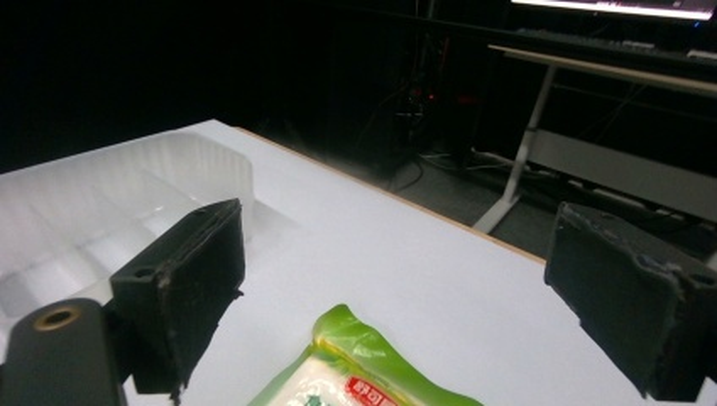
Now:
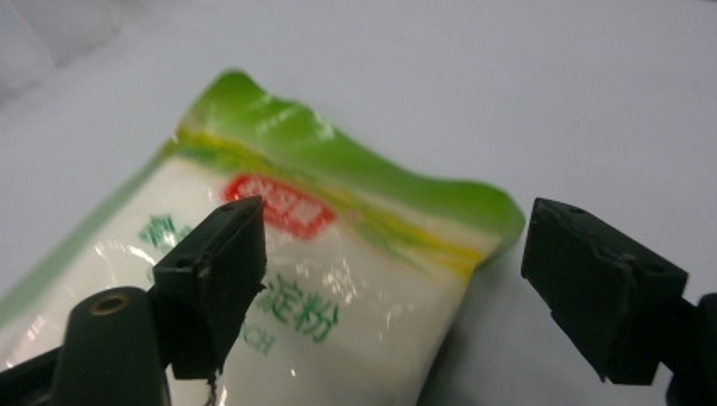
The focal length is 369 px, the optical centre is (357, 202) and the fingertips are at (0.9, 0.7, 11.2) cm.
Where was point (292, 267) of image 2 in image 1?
out of view
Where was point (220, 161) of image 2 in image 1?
[339, 366]
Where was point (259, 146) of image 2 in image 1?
[356, 356]
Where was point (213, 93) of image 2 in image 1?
[329, 315]
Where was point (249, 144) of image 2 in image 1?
[350, 354]
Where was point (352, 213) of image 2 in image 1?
out of view
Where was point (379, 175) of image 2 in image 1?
[418, 384]
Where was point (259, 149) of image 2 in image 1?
[356, 358]
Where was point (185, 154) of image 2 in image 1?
[319, 358]
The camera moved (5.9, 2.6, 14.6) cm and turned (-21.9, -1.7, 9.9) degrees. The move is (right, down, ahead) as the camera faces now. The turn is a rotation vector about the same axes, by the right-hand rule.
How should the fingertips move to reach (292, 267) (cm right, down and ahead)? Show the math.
Match in image 1: out of view, so can't triangulate
Depth ≈ 11.0 cm
Right of the camera = (x − centre x) × depth ÷ focal length = (292 − 357) × 11.0 ÷ 369 = -1.9 cm
Down from the camera = (y − centre y) × depth ÷ focal length = (267 − 202) × 11.0 ÷ 369 = 1.9 cm
Offset = (right, down, depth) − fingertips = (-1.9, 1.9, 11.0) − (0.9, 0.7, 11.2) = (-2.8, 1.2, -0.2) cm
Would closing now pinch that exact spot? maybe
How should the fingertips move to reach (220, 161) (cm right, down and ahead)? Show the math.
Match in image 1: (339, 366)
Lens distortion: small
Without the rotation = (339, 366) rotated by (21.9, 1.7, -9.9) degrees = (366, 216)
Disparity in x = 366 − 220 = 146 px
Pixels from centre = 366 − 357 = 9 px
Depth = (focal length × move right − pixels from centre × move ahead) ÷ disparity = (369 × 5.9 − 9 × 14.6) ÷ 146 = (2177.1 − 131.4) ÷ 146 = 2045.7 ÷ 146 = 14.0 cm
Right of the camera = (x − centre x) × depth ÷ focal length = (220 − 357) × 14.0 ÷ 369 = -5.2 cm
Down from the camera = (y − centre y) × depth ÷ focal length = (161 − 202) × 14.0 ÷ 369 = -1.6 cm
Offset = (right, down, depth) − fingertips = (-5.2, -1.6, 14.0) − (0.9, 0.7, 11.2) = (-6.1, -2.3, 2.8) cm
Would closing now pinch that exact spot? no
